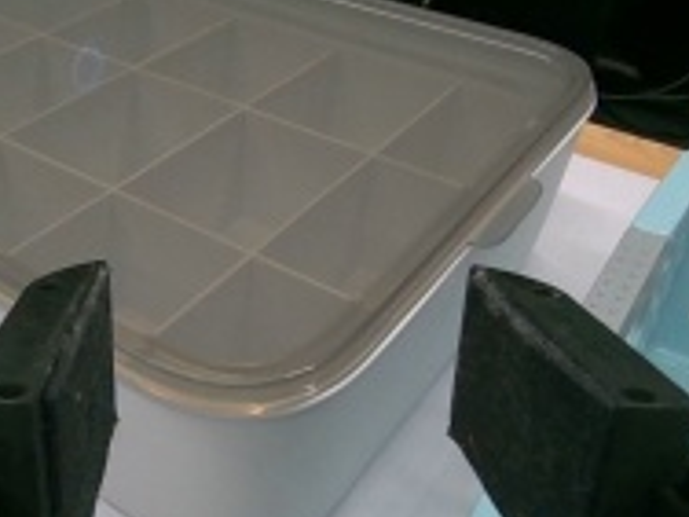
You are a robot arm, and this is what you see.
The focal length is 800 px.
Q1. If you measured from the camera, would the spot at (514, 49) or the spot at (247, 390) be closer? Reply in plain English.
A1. the spot at (247, 390)

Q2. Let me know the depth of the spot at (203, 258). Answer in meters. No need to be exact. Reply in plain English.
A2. 0.26 metres from the camera.

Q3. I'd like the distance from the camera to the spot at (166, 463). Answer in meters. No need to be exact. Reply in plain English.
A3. Approximately 0.19 metres.

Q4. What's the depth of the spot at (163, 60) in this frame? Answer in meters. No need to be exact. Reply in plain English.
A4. It's roughly 0.37 metres from the lens.

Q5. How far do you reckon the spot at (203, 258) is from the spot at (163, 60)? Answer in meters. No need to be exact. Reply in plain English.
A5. Somewhere around 0.15 metres.

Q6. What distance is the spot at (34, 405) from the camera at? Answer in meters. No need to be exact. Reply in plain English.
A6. Around 0.07 metres.

